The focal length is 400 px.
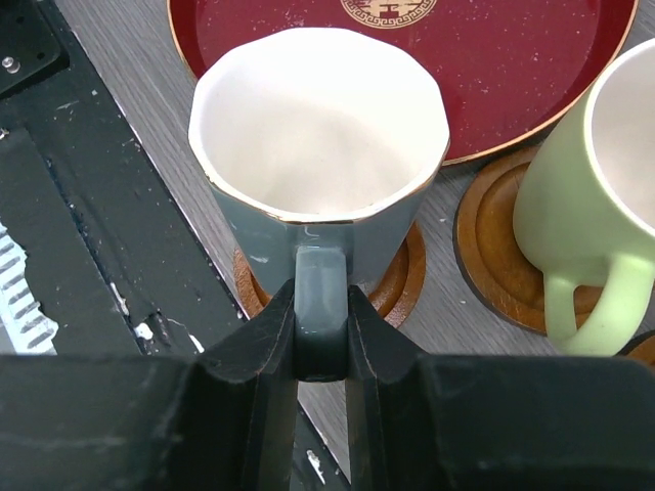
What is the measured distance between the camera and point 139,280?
9.65 inches

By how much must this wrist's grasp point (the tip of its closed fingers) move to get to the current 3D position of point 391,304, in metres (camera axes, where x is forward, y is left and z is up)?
(0.070, -0.037, -0.014)

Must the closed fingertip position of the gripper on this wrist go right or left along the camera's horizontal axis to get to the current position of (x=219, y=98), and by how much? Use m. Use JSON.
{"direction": "left", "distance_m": 0.034}

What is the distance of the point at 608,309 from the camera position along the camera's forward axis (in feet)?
0.419

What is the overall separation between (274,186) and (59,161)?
19.8 cm

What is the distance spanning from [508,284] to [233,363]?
0.181 meters

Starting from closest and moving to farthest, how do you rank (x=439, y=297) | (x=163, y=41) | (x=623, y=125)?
(x=623, y=125)
(x=439, y=297)
(x=163, y=41)

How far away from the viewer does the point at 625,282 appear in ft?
0.422

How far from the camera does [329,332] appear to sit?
10.8 cm

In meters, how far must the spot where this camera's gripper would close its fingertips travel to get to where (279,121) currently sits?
0.068

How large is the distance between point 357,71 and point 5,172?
10.38 inches

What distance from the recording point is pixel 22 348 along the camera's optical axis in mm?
238

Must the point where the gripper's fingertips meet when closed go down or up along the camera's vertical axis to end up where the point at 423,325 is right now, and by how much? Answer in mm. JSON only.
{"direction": "down", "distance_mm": 27}

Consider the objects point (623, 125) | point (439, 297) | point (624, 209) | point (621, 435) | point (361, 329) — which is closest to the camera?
point (621, 435)

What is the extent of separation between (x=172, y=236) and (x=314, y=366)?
17.5 centimetres

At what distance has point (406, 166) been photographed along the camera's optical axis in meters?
0.144

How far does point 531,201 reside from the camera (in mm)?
175

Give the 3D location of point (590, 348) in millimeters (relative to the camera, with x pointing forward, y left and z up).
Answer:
(132, -87, -34)

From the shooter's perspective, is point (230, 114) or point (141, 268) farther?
point (141, 268)

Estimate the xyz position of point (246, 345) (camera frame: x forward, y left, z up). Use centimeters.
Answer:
(8.7, 1.8, -2.2)

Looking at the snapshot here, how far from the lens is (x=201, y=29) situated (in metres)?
0.284

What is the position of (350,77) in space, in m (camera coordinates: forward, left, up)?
(0.149, -0.008, 0.063)

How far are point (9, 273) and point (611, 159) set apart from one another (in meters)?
0.351

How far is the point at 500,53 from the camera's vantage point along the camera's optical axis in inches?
10.12

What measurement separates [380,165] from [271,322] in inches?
3.28

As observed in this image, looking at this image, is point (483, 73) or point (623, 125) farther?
point (483, 73)

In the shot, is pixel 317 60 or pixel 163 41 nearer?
pixel 317 60
